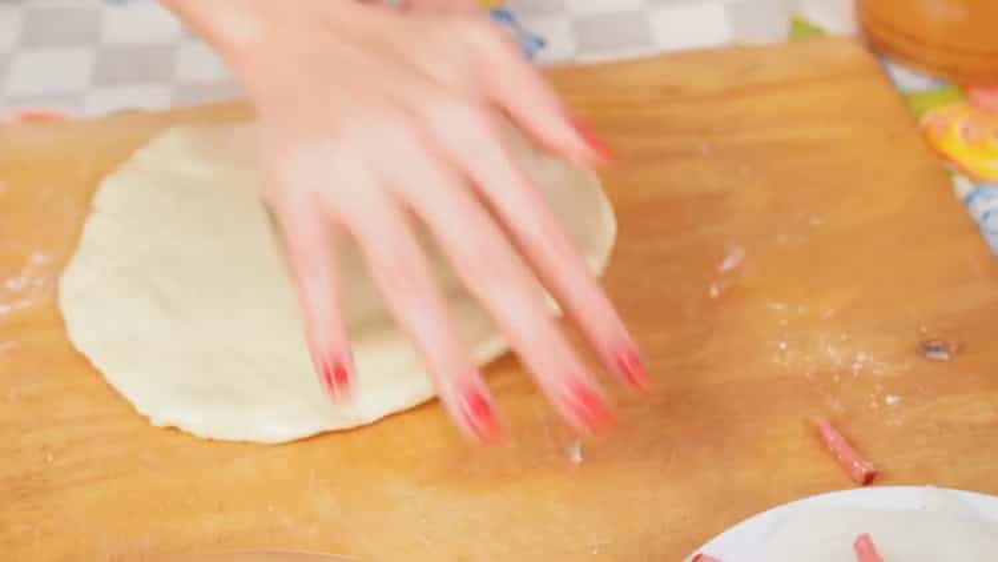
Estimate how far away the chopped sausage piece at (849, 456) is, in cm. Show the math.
Endpoints: (816, 419), (872, 483)
True span ≈ 2.8 cm
Span in pixels = √((872 - 816)² + (483 - 419)²) = 85 px
Focal length ≈ 2250 px
Depth = focal length × true span / span in pixels = 2250 × 2.8 / 85 = 74.1 cm
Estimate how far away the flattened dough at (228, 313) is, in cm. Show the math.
Endpoints: (66, 264), (602, 271)
True span ≈ 18.6 cm
Span in pixels = √((602 - 66)² + (271 - 264)²) = 536 px
Depth = focal length × true span / span in pixels = 2250 × 18.6 / 536 = 78.1 cm
